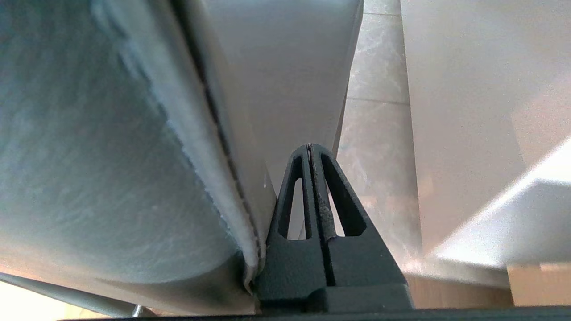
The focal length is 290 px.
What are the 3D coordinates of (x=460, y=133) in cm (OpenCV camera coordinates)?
(37.2, -6.1, 61.6)

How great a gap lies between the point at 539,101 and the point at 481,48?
0.26 meters

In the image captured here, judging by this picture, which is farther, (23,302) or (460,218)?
(23,302)

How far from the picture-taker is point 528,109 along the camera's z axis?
15.61 inches

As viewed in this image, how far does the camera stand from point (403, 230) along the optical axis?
779mm

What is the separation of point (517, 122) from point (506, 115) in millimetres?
37

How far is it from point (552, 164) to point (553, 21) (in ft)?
0.64

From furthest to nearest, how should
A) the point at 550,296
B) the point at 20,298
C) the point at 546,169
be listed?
1. the point at 20,298
2. the point at 550,296
3. the point at 546,169

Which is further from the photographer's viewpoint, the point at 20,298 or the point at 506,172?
the point at 20,298

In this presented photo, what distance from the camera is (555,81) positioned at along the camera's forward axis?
13.99 inches

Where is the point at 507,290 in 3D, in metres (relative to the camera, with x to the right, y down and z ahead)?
(0.528, 0.310, 0.683)

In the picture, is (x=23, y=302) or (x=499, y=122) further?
(x=23, y=302)

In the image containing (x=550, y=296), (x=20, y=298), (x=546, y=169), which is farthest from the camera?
(x=20, y=298)

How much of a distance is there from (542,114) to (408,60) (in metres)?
0.86

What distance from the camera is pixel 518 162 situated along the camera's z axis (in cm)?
40.2

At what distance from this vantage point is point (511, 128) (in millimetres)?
431

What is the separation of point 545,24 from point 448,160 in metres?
0.32

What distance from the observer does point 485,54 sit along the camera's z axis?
1.822ft

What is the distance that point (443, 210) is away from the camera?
0.64 metres

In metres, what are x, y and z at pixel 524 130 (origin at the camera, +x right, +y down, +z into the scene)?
(0.333, -0.045, 0.400)

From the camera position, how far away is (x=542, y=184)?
14.32 inches

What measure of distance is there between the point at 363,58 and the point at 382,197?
639mm

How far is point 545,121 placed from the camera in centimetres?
36.1
